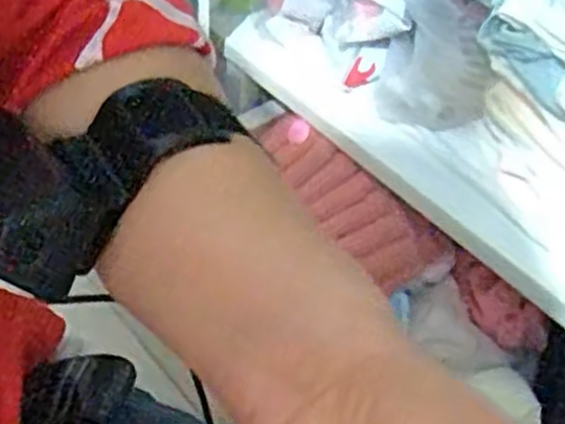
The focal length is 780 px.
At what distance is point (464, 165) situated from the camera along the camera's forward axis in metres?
0.53

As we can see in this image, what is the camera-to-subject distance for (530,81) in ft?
1.59

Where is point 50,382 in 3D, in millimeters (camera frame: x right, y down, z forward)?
(-96, 70, 345)

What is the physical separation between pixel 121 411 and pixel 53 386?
0.03m

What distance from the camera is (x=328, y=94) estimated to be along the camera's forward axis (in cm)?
58.5

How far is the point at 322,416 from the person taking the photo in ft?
0.68

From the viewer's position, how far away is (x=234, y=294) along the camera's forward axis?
0.23 meters

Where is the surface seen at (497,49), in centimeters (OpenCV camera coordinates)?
(14.2, -10.6, 49.4)

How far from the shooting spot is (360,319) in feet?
0.69

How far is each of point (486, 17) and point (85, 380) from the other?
33.3 centimetres

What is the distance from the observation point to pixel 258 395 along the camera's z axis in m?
0.22

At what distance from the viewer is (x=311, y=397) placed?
0.21 metres

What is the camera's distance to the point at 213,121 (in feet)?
0.89

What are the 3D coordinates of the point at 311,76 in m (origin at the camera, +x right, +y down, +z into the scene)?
(0.023, -0.105, 0.591)

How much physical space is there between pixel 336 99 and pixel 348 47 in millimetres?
43
